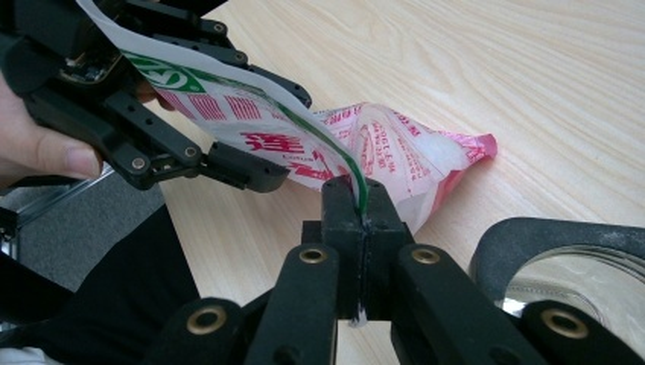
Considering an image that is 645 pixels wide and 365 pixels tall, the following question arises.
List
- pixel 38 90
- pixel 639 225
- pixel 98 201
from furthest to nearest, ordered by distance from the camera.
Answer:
pixel 98 201
pixel 639 225
pixel 38 90

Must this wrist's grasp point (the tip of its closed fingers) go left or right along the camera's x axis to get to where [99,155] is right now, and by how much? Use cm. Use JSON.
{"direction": "left", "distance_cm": 11.4}

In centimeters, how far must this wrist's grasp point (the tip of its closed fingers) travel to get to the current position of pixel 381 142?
6.5

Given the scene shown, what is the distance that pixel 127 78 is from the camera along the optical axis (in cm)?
15.9

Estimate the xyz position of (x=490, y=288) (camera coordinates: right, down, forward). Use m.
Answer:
(0.057, 0.036, 0.110)

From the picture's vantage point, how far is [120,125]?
15.8cm

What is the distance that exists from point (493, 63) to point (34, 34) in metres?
0.284

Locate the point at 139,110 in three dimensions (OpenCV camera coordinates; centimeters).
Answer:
(-8.7, -3.4, 15.6)

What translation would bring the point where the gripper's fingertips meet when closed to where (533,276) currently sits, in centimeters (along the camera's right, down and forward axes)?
(6.8, 2.7, 0.7)

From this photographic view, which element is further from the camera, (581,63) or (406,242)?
(581,63)

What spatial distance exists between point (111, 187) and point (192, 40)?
3.921 feet

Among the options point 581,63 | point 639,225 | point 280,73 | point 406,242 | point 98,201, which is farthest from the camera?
point 98,201

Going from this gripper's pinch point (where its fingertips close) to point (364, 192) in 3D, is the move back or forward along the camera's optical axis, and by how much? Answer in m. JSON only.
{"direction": "back", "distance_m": 0.017}

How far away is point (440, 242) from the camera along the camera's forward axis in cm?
20.3

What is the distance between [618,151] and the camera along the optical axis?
0.203m

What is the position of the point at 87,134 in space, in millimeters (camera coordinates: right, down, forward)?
(-105, -21, 147)

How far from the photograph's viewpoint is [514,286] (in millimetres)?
118

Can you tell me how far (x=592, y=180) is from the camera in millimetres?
199

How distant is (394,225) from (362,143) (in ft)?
0.306

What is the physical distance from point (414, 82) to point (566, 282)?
0.636 ft

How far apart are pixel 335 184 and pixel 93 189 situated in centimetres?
135.8

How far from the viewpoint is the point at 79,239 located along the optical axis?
3.594 feet

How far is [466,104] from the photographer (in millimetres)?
247

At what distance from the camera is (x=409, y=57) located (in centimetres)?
28.5

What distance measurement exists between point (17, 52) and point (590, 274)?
0.239 metres

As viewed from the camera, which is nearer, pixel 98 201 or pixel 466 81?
pixel 466 81

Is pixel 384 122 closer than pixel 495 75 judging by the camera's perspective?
Yes
